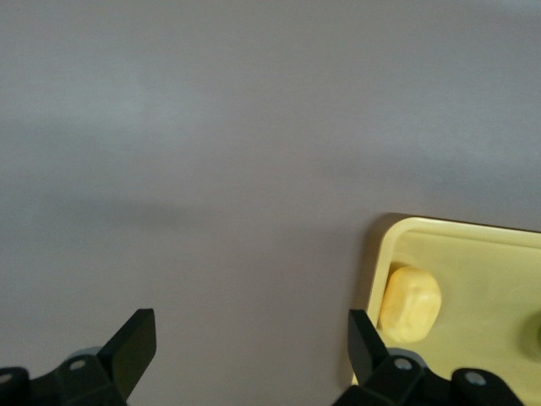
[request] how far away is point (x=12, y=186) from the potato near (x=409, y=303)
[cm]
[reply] The actual distance between the potato near (x=409, y=303) and point (x=12, y=186) is close to 50.8 centimetres.
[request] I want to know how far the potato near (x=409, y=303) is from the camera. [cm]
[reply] The potato near (x=409, y=303) has a depth from the camera of 38.0 centimetres.
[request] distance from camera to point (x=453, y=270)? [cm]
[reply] Point (x=453, y=270) appears at a camera distance of 41.0 centimetres.
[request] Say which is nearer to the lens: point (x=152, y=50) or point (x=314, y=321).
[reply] In this photo, of point (x=152, y=50) and point (x=314, y=321), the one closer to the camera is point (x=152, y=50).
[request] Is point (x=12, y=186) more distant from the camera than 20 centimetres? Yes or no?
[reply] yes
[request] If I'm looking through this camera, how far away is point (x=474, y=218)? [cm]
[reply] From the viewpoint of this photo, point (x=474, y=218) is 39.5 centimetres away.
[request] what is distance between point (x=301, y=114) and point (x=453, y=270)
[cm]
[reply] From point (x=301, y=114) to point (x=453, y=270) it is 27.2 centimetres.
